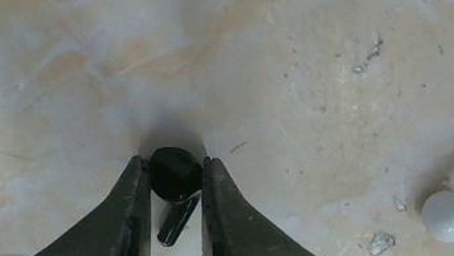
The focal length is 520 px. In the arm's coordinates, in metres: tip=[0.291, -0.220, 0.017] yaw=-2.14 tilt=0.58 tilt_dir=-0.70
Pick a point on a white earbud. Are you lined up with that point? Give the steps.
White earbud: at (448, 211)
Going straight down, the gripper lands at: (179, 172)
Error right in the picture ≈ 0.081 m
Error up in the picture ≈ -0.015 m
Picture right, in the arm's axes = (cos(yaw), sin(yaw)) = (cos(-2.14), sin(-2.14)) = (-0.539, -0.842)
Picture up, in the arm's axes = (-sin(yaw), cos(yaw)) = (0.842, -0.539)
Move = error right × picture right + error up × picture up = 0.081 × (-0.539, -0.842) + (-0.015) × (0.842, -0.539) = (-0.056, -0.060) m
Goal = tip + move = (0.291, -0.220) + (-0.056, -0.060) = (0.235, -0.280) m
Distance to move = √((-0.056)² + (-0.060)²) = 0.082 m
Lined up (within 0.02 m)? 0.082 ≥ 0.02, so no
